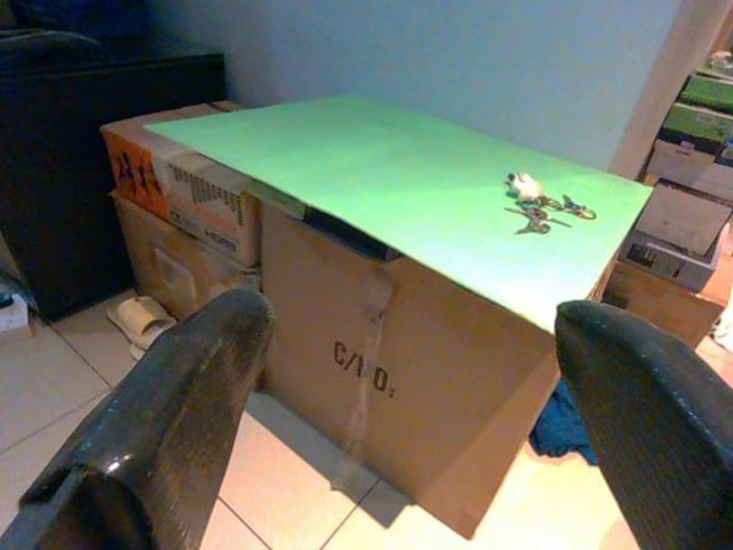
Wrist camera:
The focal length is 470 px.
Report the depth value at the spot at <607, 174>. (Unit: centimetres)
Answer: 70.4
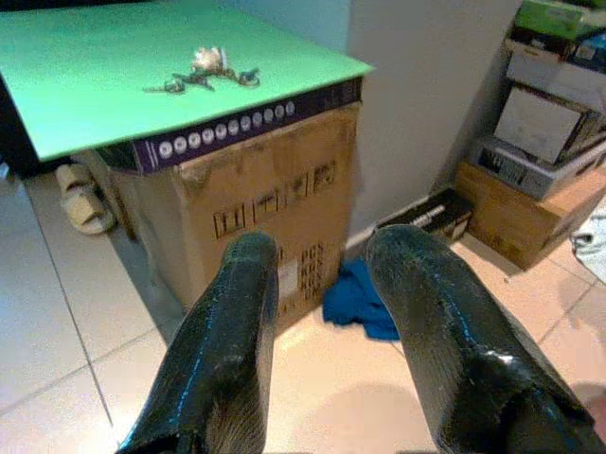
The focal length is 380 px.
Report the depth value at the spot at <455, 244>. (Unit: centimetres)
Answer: 107.8
